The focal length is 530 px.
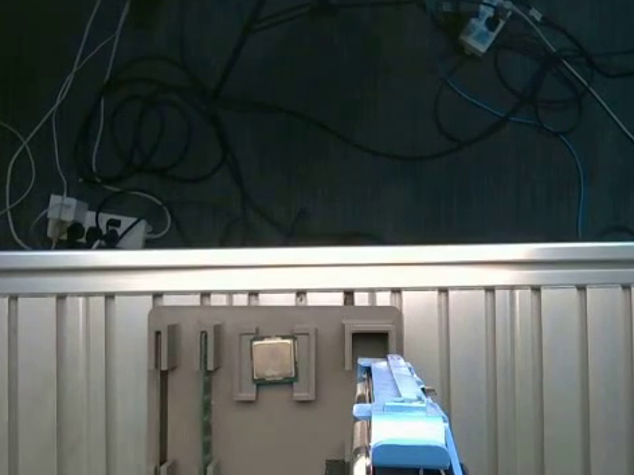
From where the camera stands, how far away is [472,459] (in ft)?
1.382

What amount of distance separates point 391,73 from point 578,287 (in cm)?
99.9

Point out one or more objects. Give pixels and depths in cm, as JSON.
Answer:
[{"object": "little chip", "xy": [272, 361], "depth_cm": 42.0}, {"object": "grey tray", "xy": [266, 466], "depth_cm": 42.1}, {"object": "disk", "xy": [400, 448], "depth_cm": 11.0}, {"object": "desk", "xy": [631, 405], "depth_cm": 42.0}]

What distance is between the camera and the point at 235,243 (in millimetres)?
1311

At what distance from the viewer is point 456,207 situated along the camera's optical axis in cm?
129.1

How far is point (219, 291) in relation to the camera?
44.9 centimetres

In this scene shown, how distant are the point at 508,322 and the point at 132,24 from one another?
127.2cm

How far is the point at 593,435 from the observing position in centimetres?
41.8

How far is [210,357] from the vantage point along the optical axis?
417 mm

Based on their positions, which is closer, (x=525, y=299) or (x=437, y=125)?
(x=525, y=299)

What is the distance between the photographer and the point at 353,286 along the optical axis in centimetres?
44.3

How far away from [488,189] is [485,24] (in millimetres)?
410

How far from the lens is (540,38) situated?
4.308 ft

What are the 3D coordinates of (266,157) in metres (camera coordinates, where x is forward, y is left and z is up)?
(1.328, 0.120, 0.193)

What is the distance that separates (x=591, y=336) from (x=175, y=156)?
111.6cm

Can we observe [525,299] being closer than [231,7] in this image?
Yes

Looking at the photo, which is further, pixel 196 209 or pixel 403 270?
pixel 196 209

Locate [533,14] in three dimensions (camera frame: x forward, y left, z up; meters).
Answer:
(1.319, -0.540, 0.556)
